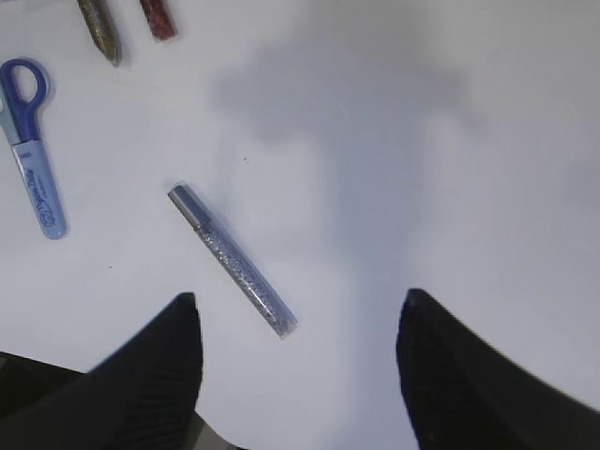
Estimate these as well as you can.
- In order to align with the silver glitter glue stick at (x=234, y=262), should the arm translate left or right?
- Left
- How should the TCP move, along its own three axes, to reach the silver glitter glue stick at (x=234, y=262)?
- Left 0.040 m / down 0.093 m / forward 0.176 m
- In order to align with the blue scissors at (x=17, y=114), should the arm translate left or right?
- Left
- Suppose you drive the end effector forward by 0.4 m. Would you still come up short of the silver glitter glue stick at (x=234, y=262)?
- No
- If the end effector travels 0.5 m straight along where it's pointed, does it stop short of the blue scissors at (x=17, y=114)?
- No
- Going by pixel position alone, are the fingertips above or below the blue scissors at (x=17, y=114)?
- Below
